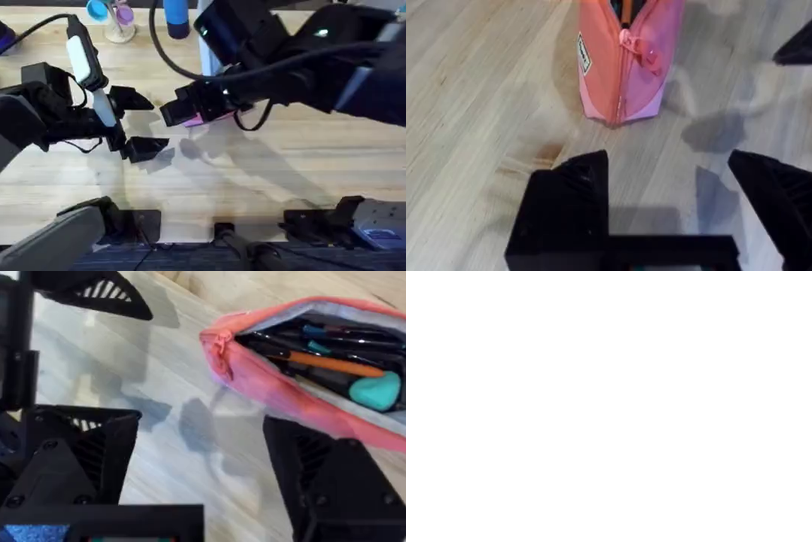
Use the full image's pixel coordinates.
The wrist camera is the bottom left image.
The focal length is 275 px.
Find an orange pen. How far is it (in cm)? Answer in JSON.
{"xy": [332, 366], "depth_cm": 26.0}
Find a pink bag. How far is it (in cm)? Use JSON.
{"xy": [309, 414], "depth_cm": 24.3}
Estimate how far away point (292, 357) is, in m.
0.266
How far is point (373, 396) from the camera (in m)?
0.258
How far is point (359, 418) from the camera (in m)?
0.222
